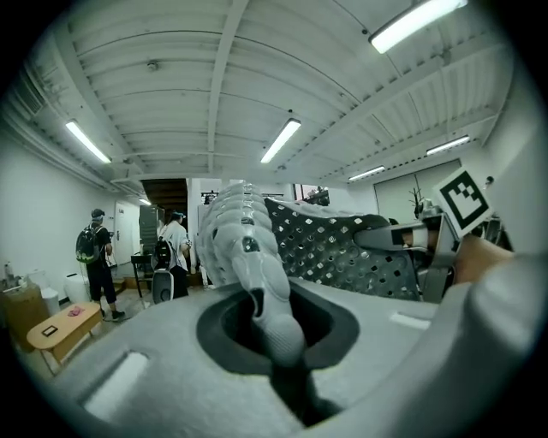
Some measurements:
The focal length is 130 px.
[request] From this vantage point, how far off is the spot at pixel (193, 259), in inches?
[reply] 104.6 in.
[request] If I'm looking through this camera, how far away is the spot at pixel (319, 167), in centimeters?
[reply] 350.9 cm.
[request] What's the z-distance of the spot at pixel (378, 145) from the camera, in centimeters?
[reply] 228.9 cm.
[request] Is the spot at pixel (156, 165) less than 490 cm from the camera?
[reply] Yes.
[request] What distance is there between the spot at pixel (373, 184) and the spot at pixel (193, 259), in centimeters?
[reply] 611.8 cm.
